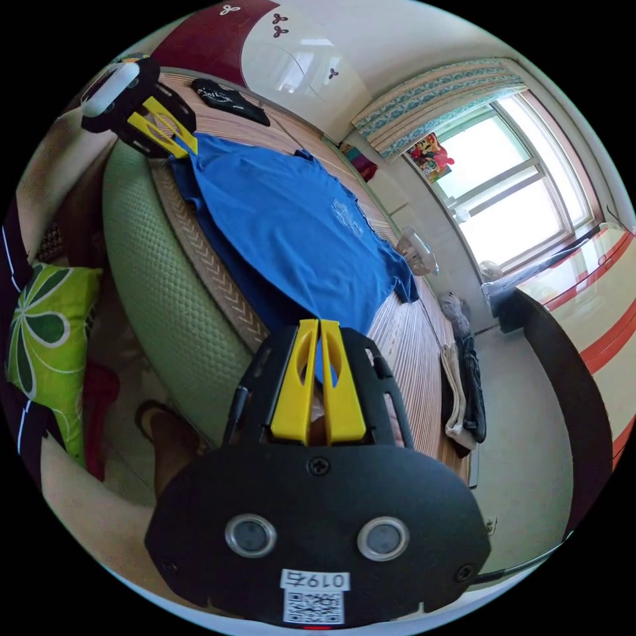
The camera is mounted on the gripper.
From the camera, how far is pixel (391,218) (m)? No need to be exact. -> about 2.02 m
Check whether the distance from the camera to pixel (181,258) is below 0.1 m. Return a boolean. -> false
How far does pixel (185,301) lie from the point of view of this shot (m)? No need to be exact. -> about 0.21 m
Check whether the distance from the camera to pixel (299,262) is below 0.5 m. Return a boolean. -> true
